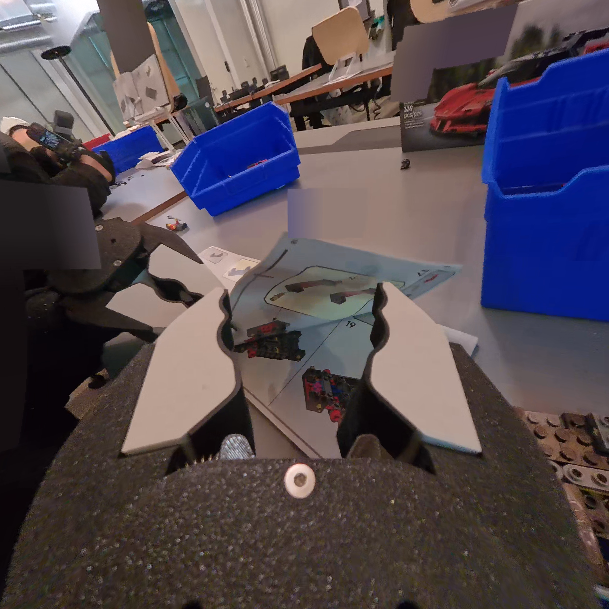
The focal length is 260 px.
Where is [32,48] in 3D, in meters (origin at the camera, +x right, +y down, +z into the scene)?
(-4.736, -4.471, 4.454)

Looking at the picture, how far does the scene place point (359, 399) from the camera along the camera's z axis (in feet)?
0.547

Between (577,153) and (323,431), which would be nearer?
(323,431)

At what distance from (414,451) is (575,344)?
16.9cm

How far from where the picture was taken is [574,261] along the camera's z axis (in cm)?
13.6

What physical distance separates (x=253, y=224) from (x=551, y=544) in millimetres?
431

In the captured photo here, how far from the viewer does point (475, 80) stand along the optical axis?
1.089 feet

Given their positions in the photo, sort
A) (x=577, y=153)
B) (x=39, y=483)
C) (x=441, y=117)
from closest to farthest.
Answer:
(x=39, y=483) < (x=577, y=153) < (x=441, y=117)

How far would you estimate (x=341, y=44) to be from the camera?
1600 mm

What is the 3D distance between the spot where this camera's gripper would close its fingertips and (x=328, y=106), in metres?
2.237

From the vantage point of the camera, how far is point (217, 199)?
46.3cm

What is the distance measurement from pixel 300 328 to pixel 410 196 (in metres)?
0.247

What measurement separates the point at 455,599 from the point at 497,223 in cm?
15.5

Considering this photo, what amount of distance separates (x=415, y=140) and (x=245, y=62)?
20.468 feet

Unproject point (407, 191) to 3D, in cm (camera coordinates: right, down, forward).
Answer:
(14.0, -15.4, 34.7)

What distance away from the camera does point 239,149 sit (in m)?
0.652

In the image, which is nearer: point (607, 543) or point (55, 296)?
point (607, 543)

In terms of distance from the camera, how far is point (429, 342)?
88 mm

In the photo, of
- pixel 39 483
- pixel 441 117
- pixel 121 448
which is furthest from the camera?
pixel 441 117

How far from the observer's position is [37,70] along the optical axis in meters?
4.553

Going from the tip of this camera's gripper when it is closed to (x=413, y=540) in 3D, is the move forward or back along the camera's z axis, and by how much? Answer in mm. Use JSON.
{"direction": "back", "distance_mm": 101}

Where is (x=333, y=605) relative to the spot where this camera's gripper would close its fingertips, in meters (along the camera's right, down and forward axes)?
(0.005, 0.053, -0.107)

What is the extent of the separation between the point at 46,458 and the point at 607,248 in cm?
40.6

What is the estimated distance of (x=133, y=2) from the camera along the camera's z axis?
2.605 feet

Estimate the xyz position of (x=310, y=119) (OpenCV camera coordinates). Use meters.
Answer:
(0.057, -1.700, 2.347)

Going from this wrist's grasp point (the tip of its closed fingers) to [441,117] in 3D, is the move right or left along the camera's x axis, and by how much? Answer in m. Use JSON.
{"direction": "right", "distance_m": 0.205}

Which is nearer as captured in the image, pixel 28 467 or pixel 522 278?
pixel 522 278
